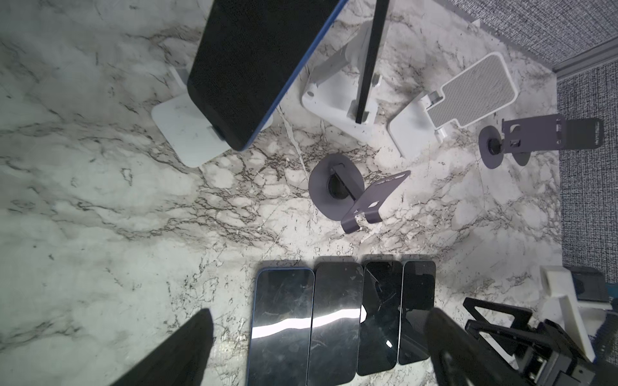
* **depth of the spot at (157, 62):** 221 mm
* **the blue-rimmed phone located at (254, 67) distance from viewpoint:** 152 mm
* **measured distance the spot at (157, 62) to the blue-rimmed phone located at (254, 67):** 146 mm
* **range to the spot at (295, 93):** 280 mm
* **nearer to lens (the spot at (536, 285) / the spot at (222, 305)):** the spot at (222, 305)
* **measured depth of the spot at (183, 254):** 223 mm
* **the spot at (350, 279) z-depth:** 290 mm
* **distance camera to the spot at (414, 114):** 352 mm
